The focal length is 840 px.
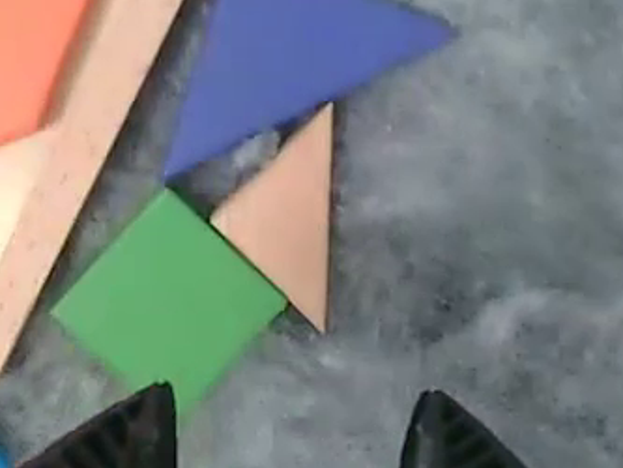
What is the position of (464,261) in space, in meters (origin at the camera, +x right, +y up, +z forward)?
(0.034, -0.006, 0.191)

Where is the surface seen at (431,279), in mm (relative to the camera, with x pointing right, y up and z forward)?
(27, -10, 190)

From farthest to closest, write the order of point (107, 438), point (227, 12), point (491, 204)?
1. point (491, 204)
2. point (227, 12)
3. point (107, 438)

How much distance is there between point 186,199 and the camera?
17.9cm

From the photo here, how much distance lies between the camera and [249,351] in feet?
0.609

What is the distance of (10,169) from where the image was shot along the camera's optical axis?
0.171 m

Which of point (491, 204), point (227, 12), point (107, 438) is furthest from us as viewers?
point (491, 204)

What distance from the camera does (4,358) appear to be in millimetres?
169

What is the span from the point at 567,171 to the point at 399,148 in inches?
1.50

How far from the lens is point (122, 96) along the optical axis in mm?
167

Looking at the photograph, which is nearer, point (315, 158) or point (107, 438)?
point (107, 438)

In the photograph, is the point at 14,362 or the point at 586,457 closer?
the point at 14,362

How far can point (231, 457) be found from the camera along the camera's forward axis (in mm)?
188

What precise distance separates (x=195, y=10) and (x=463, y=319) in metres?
0.089

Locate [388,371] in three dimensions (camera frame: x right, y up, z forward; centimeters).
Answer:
(1.7, -3.1, 19.1)

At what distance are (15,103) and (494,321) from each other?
0.113 meters

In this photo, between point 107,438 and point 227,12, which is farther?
point 227,12

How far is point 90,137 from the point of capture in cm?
16.6

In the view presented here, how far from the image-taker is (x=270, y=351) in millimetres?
186

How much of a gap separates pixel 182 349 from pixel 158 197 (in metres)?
0.032

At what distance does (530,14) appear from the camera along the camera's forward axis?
187 millimetres

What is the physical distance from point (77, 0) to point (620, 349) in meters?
0.140
